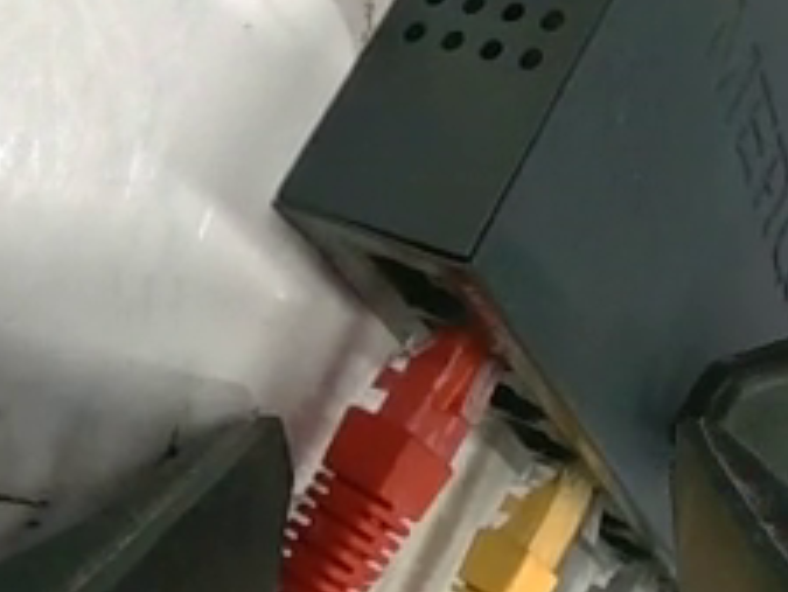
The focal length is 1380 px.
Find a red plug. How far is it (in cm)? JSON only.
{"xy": [390, 464], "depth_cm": 14.9}
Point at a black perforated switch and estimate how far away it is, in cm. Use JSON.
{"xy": [621, 131], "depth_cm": 15.0}
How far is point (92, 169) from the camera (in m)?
0.12
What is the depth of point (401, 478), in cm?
15.0
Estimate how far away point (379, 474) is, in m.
0.15
